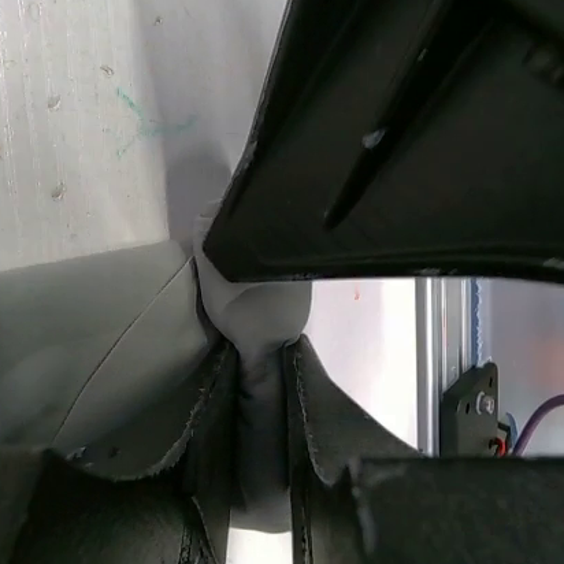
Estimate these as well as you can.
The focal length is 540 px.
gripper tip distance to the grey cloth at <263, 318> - 1.9cm.
